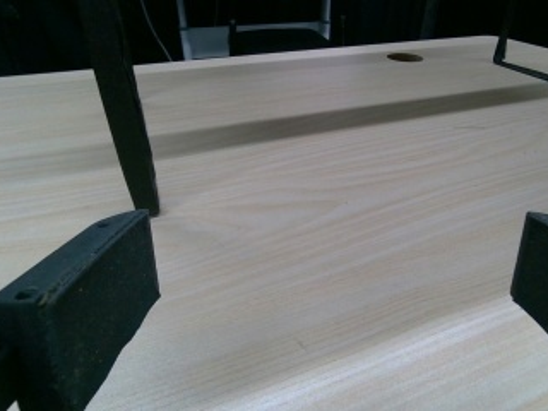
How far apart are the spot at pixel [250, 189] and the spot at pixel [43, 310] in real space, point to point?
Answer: 0.186 meters
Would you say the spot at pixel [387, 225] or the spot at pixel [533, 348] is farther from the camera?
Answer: The spot at pixel [387, 225]
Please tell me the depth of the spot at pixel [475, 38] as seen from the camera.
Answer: 0.607 meters
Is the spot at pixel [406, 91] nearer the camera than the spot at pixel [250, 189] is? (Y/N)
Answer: N
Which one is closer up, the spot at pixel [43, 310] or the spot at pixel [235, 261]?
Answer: The spot at pixel [43, 310]
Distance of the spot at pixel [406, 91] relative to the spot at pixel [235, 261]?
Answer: 0.299 meters
